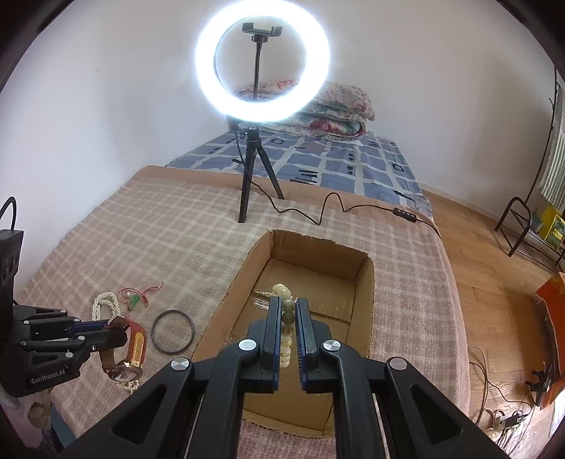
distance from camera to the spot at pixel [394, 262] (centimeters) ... 39.4
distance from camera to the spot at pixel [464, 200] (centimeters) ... 133.9
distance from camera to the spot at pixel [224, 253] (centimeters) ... 38.7
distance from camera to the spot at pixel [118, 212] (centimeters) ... 46.7
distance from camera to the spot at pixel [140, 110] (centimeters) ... 51.7
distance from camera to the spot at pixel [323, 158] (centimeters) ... 83.3
